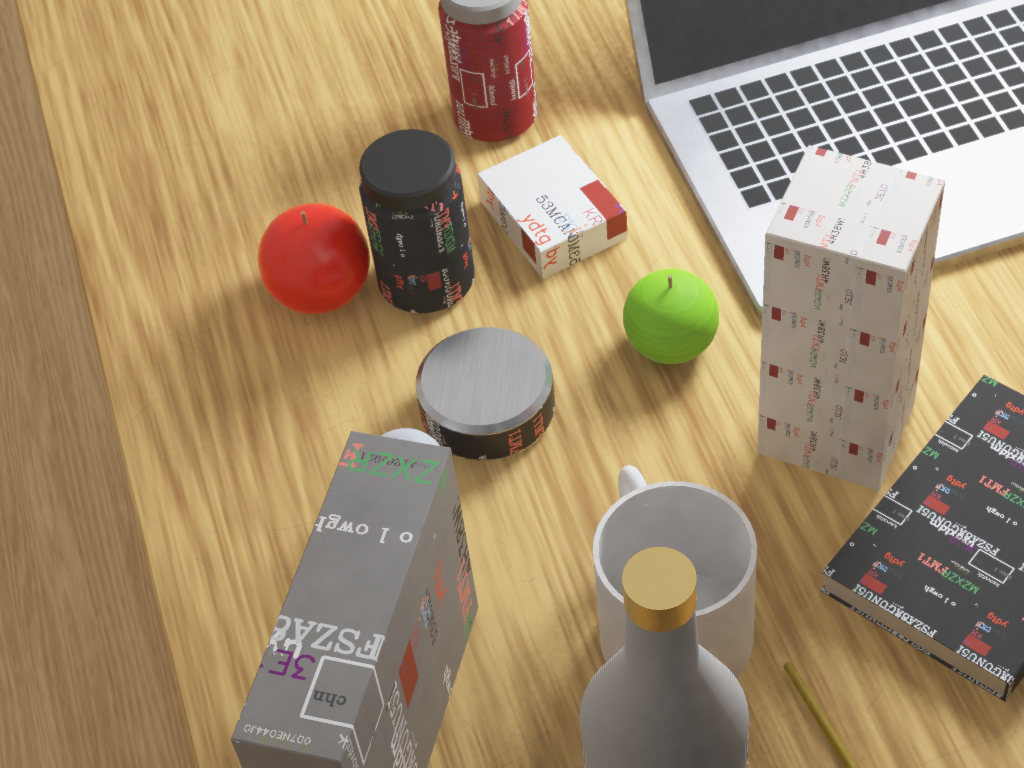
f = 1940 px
Compare the book near [950, 546] with the box near [552, 206]: which one is closer to the camera? Answer: the book
Compare the point at [957, 548] with the point at [717, 97]: which one is closer to the camera? Answer: the point at [957, 548]
Compare the jar near [416, 220] with the point at [702, 641]: which one is closer to the camera? Answer: the point at [702, 641]
Compare the point at [588, 735] with the point at [130, 370]: which one is closer to the camera? Answer: the point at [588, 735]
In three-dimensional space, how far apart are the book near [950, 546] and the laptop near [839, 96]? Don't use digits. Answer: three hundred eighty-two millimetres
